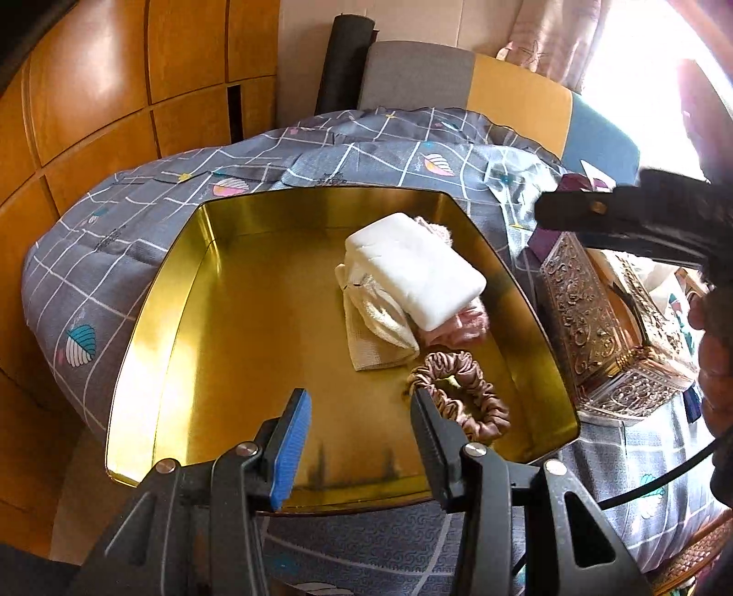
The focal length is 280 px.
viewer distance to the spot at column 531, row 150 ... 69 centimeters
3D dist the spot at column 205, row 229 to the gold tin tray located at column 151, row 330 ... 15 centimeters
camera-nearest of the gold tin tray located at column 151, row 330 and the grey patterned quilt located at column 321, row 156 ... the gold tin tray
